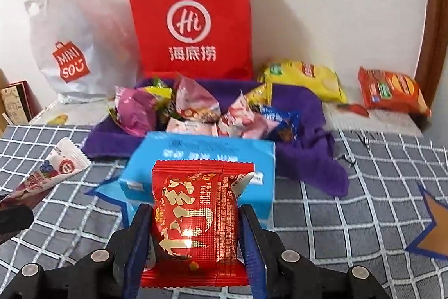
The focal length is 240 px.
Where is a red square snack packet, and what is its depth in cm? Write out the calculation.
Location: (196, 211)
Opposite edges: (152, 222), (238, 226)
Size in the image = sqrt((238 - 152)**2 + (226 - 222)**2) = 86 px
Physical size ~ 3.8 cm
Depth = focal length * physical size / size in the image = 240 * 3.8 / 86 = 10.6 cm
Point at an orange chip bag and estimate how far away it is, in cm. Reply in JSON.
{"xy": [385, 90], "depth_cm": 38.7}
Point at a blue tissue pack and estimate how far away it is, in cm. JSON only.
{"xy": [159, 144], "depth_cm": 26.6}
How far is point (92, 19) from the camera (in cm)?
40.1
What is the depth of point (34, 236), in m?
0.236
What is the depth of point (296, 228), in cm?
22.9
